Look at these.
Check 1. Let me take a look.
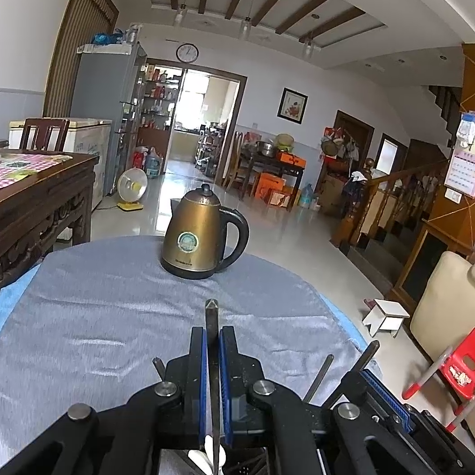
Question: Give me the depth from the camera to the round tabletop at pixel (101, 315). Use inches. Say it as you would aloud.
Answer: Twenty inches.

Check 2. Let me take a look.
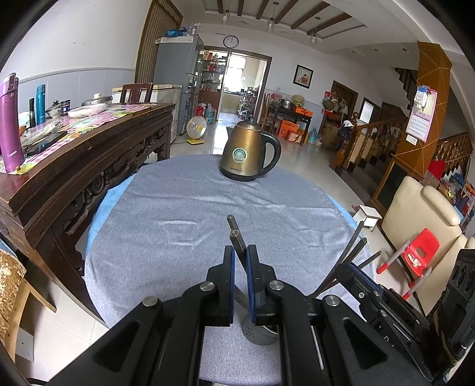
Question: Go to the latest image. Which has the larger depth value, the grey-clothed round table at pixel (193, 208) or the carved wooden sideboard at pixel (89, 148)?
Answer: The grey-clothed round table.

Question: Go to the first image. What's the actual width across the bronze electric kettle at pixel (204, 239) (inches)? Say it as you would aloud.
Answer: Eight inches.

